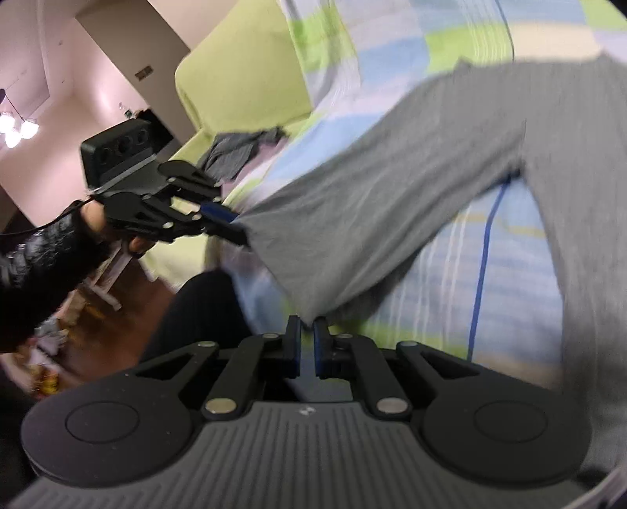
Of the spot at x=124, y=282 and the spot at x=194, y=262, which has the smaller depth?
The spot at x=194, y=262
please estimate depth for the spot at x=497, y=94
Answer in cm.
Roughly 25.6 cm
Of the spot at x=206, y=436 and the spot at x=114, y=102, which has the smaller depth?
The spot at x=206, y=436
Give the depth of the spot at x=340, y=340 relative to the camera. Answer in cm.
Roughly 9.9 cm
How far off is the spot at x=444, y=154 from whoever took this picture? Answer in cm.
Roughly 22.6 cm
